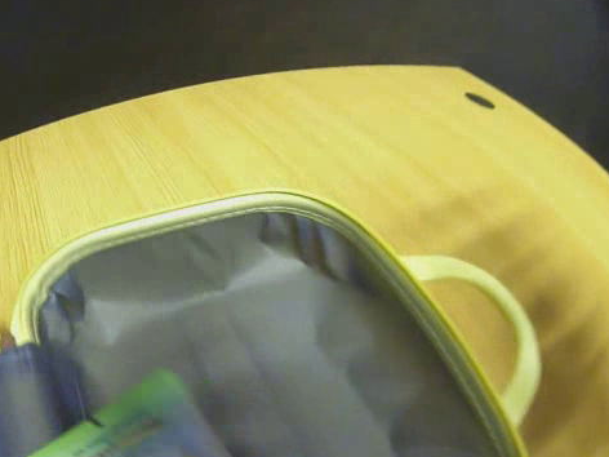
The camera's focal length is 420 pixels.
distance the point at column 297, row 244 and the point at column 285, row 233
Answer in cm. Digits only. 1.3
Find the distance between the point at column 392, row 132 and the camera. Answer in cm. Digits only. 49.2
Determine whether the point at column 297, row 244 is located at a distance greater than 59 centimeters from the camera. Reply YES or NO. NO.
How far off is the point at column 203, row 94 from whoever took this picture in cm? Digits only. 48.9
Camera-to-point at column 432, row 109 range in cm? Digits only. 57.2
